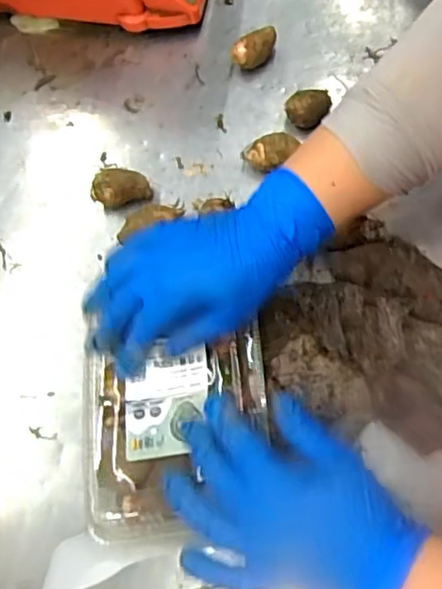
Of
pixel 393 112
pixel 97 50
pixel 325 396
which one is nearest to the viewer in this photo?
pixel 393 112

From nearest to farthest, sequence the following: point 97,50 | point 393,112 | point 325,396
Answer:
point 393,112 < point 325,396 < point 97,50

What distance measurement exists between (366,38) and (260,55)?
11.0 cm

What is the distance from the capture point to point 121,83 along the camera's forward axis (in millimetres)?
599

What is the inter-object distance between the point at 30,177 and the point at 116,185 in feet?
0.344

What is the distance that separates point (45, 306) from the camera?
0.556 m

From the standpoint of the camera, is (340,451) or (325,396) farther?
(325,396)

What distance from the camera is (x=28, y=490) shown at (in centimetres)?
52.5

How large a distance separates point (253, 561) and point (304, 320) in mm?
171

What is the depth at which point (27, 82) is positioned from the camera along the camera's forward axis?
2.029 feet

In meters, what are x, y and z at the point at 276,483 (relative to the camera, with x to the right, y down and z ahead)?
(0.036, 0.110, 0.382)

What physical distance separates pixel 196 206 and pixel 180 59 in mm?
166

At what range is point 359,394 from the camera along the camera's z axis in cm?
47.0

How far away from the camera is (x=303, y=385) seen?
1.570 feet

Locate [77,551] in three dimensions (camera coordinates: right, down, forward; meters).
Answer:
(-0.097, 0.177, 0.481)

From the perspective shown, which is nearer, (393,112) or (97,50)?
(393,112)

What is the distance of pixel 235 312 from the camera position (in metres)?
0.417

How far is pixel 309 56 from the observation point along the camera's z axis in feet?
1.879

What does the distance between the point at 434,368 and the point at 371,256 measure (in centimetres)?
10.7

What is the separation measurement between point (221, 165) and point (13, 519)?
329 mm

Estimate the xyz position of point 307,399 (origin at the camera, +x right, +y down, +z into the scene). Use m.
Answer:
(0.068, 0.077, 0.473)

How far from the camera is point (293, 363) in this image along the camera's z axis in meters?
0.482
